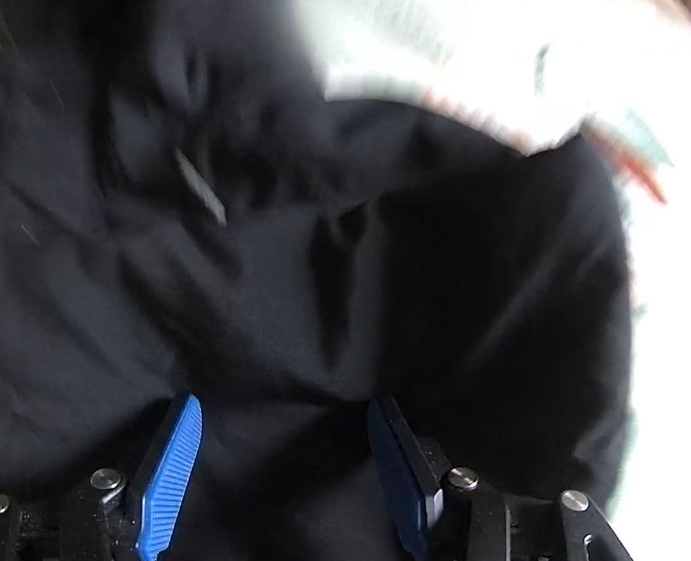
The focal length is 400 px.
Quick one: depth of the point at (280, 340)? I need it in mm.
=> Approx. 115 millimeters.
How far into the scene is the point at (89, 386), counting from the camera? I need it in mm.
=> Approx. 100 millimeters.
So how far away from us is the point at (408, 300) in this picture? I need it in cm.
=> Approx. 12.7 centimeters.
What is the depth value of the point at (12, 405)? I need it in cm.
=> Approx. 9.0 centimeters.
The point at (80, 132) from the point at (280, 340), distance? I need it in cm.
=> Approx. 10.4 centimeters.
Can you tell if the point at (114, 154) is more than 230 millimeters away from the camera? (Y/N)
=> N.
